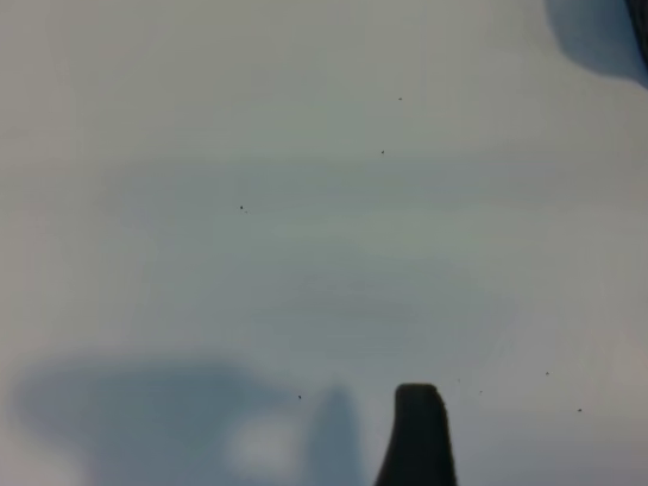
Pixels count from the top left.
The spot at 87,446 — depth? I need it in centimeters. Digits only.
28.4
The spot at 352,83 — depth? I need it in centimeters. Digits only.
38.4
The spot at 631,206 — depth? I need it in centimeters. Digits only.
34.5
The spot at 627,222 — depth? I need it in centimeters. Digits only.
34.0
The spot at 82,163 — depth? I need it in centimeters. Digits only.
35.3
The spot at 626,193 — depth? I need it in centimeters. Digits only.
34.9
